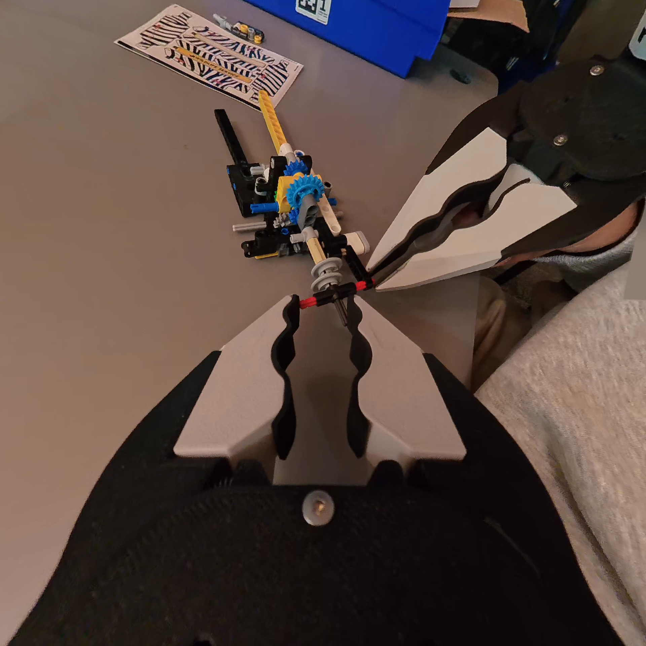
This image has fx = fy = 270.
> What depth would a depth sensor at the camera report for the surface at (x=16, y=346)?
Around 5.3 in.
> Please compute the straight-line distance between the surface at (x=634, y=20) and the blue bin at (x=367, y=31).
Around 158.2 in.
> Is the striped sticker sheet at (x=209, y=56) nearer than 19 in to the camera or not? Reply YES or NO.
YES.
> Determine whether the blue bin at (x=367, y=31) or the grey worm gear at (x=326, y=274) is closer to the camera.
The grey worm gear.
> From where this photo was taken, how far away is the surface at (x=79, y=461)?
Around 4.9 in.
> Camera distance of the red cross axle at (x=309, y=301)?
Around 5.7 in.
> For the surface at (x=232, y=93) and the lego model at (x=293, y=206), how much farther from the camera is the first?
Around 4.0 in.
